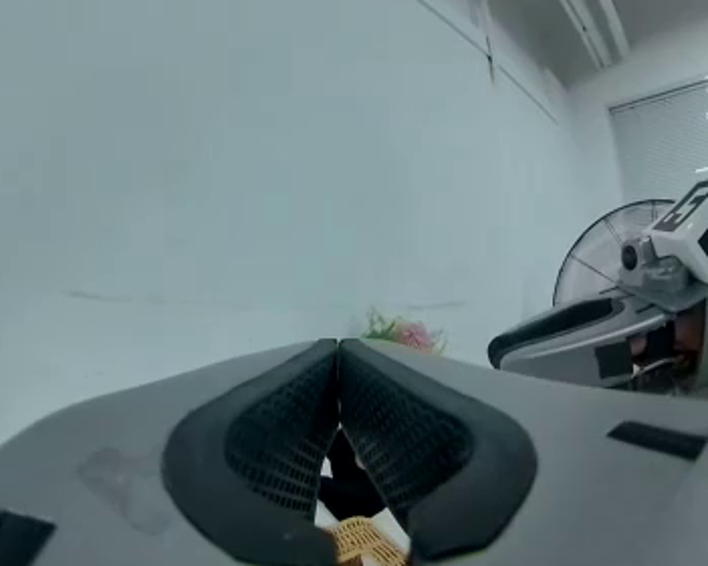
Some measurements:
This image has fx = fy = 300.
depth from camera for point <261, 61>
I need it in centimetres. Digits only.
50.5
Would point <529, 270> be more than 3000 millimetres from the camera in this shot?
no
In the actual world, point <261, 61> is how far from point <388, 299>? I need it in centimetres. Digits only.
62.8
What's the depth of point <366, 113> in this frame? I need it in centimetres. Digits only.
68.6
